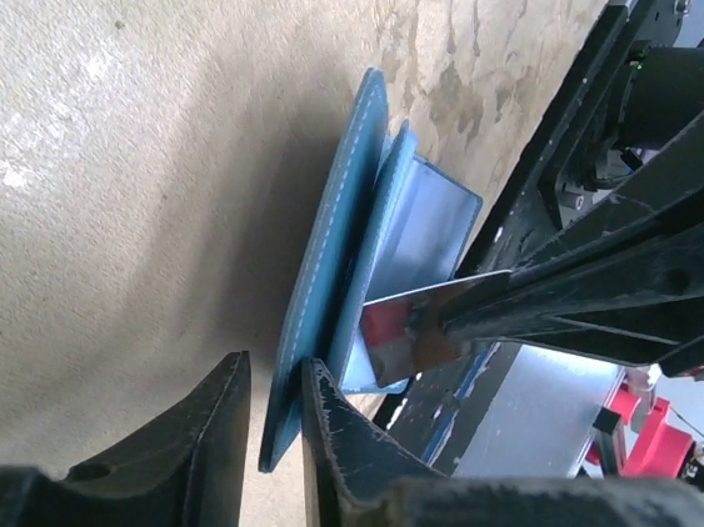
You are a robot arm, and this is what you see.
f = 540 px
Question: Is the distance from the camera to point <193, 144> smaller than the distance from the camera to point <300, 181>? (yes/no)
Answer: Yes

Question: what is distance of point <340, 476> to the camera
Measure in metres. Tell me briefly.
Answer: The z-distance from the camera to point <340, 476> is 0.069 m.

Question: Which of point <537, 157> and point <343, 286> is at the greater distance from the camera? Tell me briefly.
Answer: Out of point <537, 157> and point <343, 286>, the one further from the camera is point <537, 157>.

Question: Please tell me the depth of point <512, 242> as seen from the camera. Measure in metres. Tell me briefly.
Answer: Point <512, 242> lies at roughly 0.324 m from the camera.

